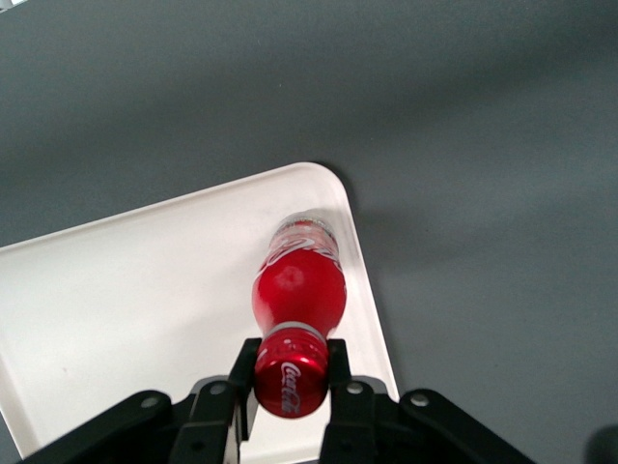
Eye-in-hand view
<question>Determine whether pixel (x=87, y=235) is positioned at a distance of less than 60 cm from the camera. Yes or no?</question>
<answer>yes</answer>
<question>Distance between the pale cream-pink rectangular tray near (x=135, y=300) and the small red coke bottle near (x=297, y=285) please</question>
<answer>22.1 cm</answer>
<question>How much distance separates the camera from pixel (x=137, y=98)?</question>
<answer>29.8 cm</answer>
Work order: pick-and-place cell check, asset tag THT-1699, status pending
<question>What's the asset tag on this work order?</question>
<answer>THT-1699</answer>
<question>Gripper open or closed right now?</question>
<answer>It's partly open, with the fingers on either side of the bottle's cap.</answer>
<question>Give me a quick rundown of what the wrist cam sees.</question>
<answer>A red Coca-Cola bottle is between the black gripper fingers, over a pale rectangular tray. The tray sits on a plain dark grey surface. Part of a dark object shows at the lower right edge.</answer>
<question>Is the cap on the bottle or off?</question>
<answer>On</answer>
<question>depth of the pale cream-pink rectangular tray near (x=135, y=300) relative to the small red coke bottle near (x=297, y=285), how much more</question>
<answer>15.7 cm</answer>
